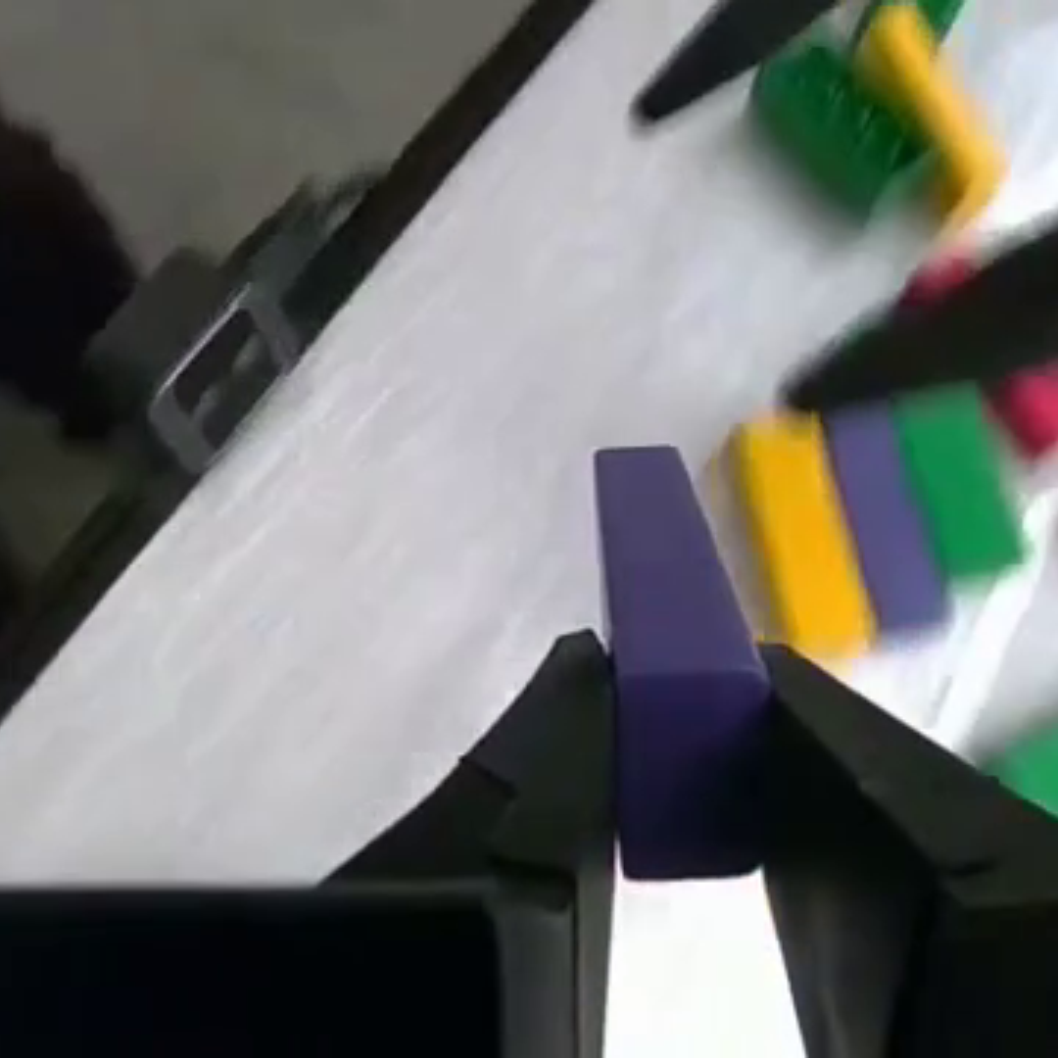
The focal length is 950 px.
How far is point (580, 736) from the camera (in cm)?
8.0
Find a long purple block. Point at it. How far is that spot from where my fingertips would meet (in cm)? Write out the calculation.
Where the fingertips would meet: pixel (668, 689), depth ≈ 10.9 cm
Long purple block: pixel (689, 671), depth ≈ 9.1 cm
Ahead = object depth - fingertip depth = 9.1 - 10.9 = -1.8 cm
Right of the fingertips ≈ 0.0 cm
Down from the fingertips ≈ -0.5 cm
Straight-line distance = √(ahead² + right² + down²) = √((-1.8)² + 0.0² + (-0.5)²) = 1.9 cm
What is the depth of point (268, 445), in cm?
30.2
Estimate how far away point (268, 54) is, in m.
1.240
